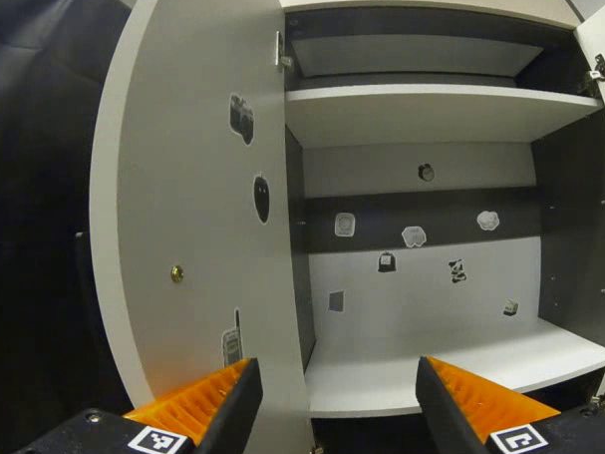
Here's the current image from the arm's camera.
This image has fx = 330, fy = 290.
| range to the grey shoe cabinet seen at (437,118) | 419 mm |
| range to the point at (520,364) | 361 mm |
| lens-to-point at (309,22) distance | 383 mm |
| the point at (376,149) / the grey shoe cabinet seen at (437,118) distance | 165 mm |
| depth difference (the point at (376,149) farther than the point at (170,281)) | 454 mm |
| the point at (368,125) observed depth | 463 mm |
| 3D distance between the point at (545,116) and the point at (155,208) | 530 mm |
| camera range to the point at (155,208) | 112 mm |
